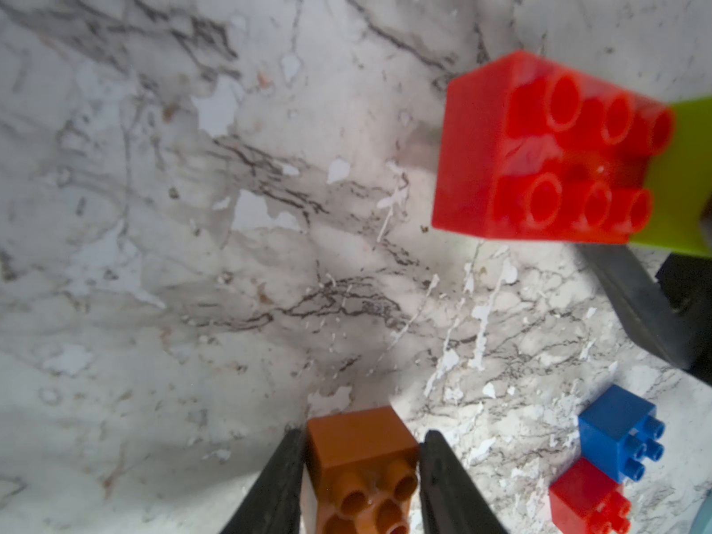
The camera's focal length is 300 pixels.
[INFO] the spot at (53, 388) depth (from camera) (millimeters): 72
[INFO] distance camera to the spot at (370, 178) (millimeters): 91
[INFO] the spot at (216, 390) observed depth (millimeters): 86
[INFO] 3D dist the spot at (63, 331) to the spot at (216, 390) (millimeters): 38
